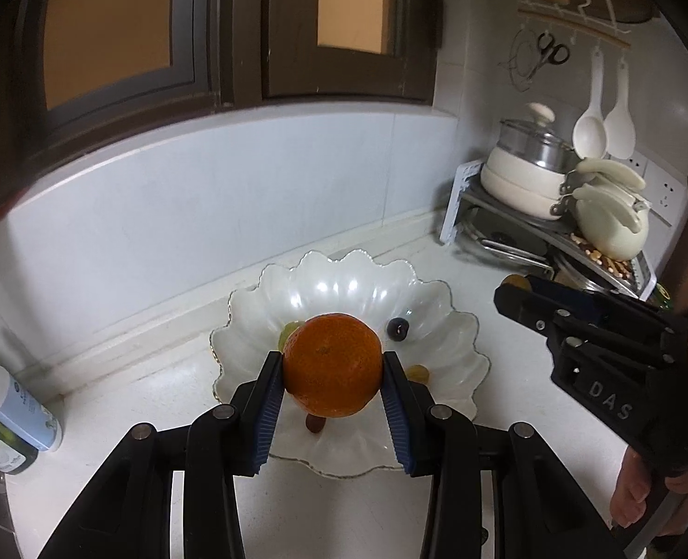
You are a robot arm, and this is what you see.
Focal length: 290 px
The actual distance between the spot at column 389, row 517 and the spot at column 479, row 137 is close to 68.0 cm.
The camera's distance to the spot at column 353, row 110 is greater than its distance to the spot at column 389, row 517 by 14.2 cm.
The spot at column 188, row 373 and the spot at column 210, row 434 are 28.9 cm apart.
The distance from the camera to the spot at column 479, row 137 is 52.7 cm.
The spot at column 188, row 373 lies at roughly 29.5 cm from the camera.
